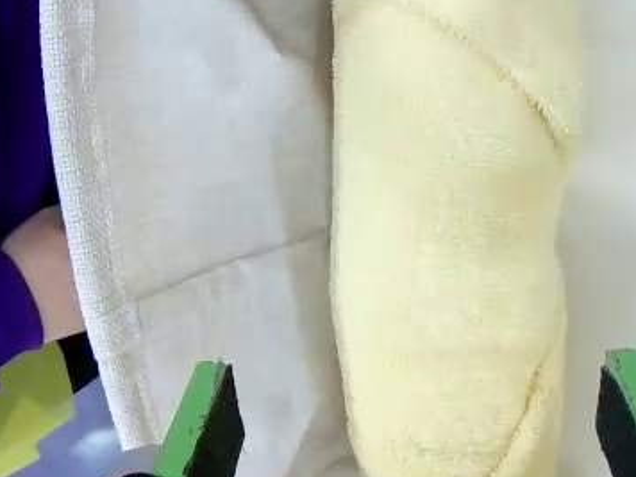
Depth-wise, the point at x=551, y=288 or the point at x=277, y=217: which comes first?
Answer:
The point at x=551, y=288
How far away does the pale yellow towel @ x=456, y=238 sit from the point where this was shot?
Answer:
~0.184 meters
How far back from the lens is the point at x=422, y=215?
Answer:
~0.185 meters
